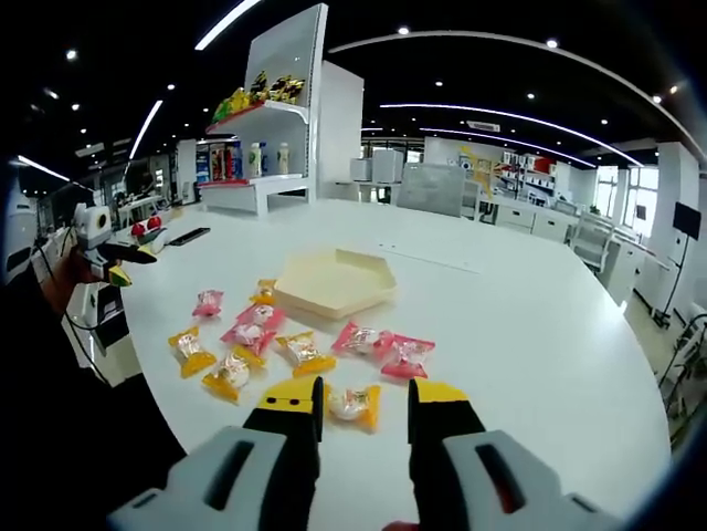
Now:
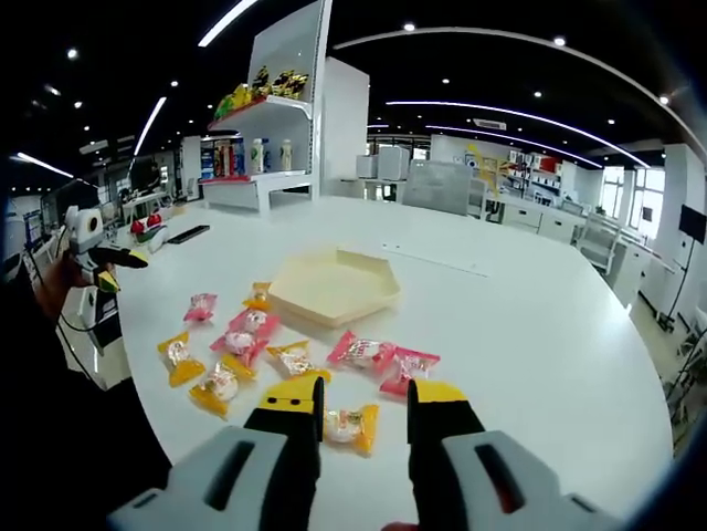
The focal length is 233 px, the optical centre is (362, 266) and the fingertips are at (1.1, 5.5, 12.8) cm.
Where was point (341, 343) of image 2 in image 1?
[344, 332]
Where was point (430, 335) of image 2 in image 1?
[426, 325]
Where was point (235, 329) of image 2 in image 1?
[244, 322]
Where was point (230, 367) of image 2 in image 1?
[241, 356]
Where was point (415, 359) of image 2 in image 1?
[413, 344]
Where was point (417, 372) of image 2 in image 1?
[414, 355]
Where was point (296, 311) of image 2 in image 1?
[300, 305]
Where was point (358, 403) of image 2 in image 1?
[362, 384]
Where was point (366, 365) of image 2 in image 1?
[367, 351]
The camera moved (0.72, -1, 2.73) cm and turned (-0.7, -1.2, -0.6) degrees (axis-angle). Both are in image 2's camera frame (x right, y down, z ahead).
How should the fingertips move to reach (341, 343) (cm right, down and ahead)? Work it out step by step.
Match in image 1: (344, 332)
Lens distortion: too large to triangulate
Depth ≈ 26.4 cm
Right of the camera ≈ -2.5 cm
Down from the camera ≈ 9.1 cm
From the fingertips = (right, down, depth) − fingertips = (-2.5, 9.1, 26.4) − (1.1, 5.5, 12.8) = (-3.6, 3.6, 13.6) cm
Is that point where the fingertips would close? no
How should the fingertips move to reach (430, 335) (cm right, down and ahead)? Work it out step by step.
Match in image 1: (426, 325)
Lens distortion: too large to triangulate
Depth ≈ 29.6 cm
Right of the camera ≈ 9.1 cm
Down from the camera ≈ 9.3 cm
From the fingertips = (right, down, depth) − fingertips = (9.1, 9.3, 29.6) − (1.1, 5.5, 12.8) = (8.0, 3.8, 16.8) cm
Is that point where the fingertips would close? no
